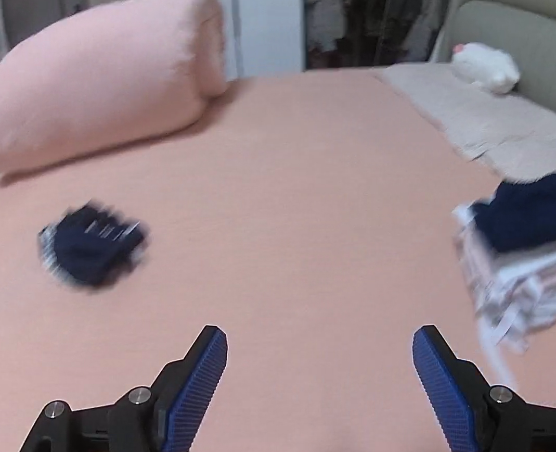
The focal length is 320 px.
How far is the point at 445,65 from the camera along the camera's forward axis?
1.063 metres

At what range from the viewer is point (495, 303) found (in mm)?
318

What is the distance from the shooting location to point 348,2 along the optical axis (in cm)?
157.5

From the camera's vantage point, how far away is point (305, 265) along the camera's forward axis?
454 millimetres

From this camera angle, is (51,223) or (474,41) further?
(474,41)

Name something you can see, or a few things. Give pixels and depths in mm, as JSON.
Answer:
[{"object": "bare pink bed sheet", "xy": [305, 224], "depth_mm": 518}, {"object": "folded navy garment", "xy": [552, 211], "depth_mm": 288}]

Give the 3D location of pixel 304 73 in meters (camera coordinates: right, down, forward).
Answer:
(0.091, -0.615, 1.191)

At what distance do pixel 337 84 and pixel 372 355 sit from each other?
3.242 feet

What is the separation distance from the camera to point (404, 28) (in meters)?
1.668

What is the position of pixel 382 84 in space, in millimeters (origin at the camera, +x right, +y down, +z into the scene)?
(364, -526, 1055)

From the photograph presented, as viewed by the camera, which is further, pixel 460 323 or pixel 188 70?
pixel 188 70

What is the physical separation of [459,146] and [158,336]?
29.37 inches

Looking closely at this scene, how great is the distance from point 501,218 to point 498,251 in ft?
0.139

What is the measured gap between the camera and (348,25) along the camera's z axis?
5.484 ft

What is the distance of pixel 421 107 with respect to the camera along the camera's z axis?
0.856m

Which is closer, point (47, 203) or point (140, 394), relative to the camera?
point (140, 394)

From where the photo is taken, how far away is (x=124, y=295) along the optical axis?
43.9cm

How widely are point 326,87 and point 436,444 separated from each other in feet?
3.468
